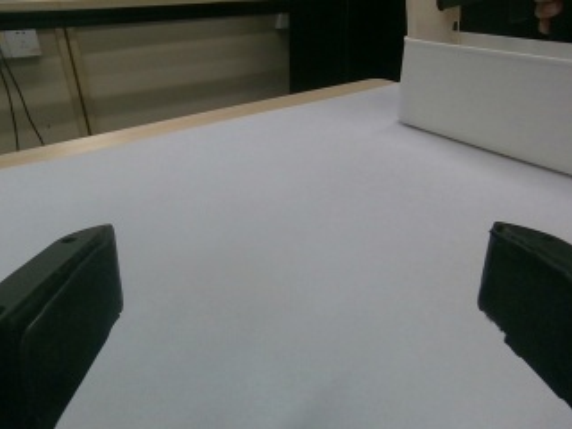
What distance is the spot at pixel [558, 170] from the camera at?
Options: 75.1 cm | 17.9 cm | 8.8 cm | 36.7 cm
36.7 cm

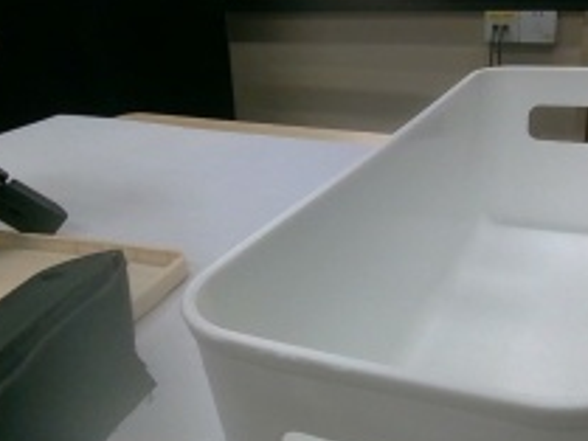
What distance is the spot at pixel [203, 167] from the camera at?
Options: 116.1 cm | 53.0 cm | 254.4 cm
53.0 cm

